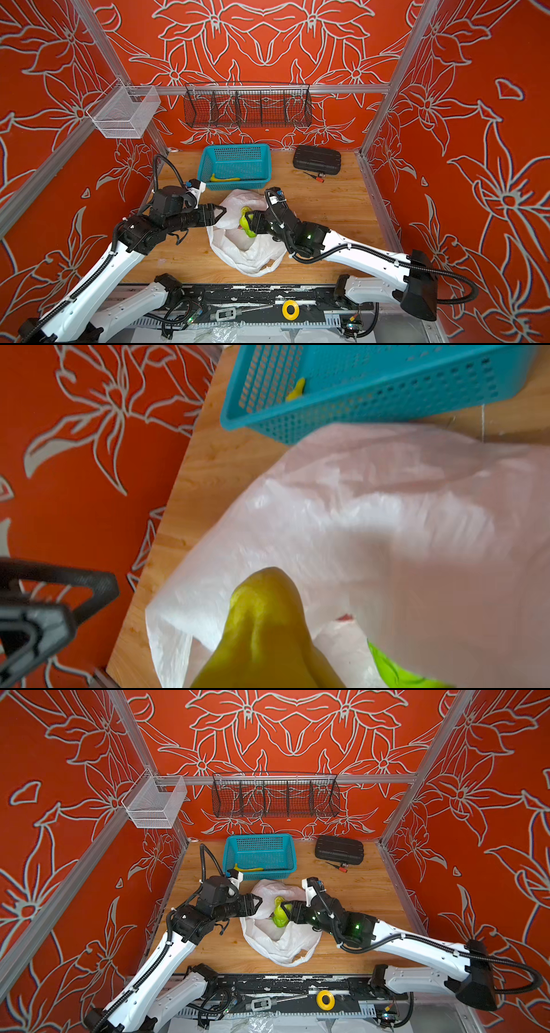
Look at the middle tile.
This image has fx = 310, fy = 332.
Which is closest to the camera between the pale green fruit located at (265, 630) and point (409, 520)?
the pale green fruit located at (265, 630)
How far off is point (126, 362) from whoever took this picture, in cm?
roughly 64.4 centimetres
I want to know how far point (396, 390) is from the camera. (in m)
roughly 0.306 metres
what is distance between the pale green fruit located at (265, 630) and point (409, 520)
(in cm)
roughly 10.6 centimetres
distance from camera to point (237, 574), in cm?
roughly 21.5 centimetres
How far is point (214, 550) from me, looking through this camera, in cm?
roughly 22.4 centimetres
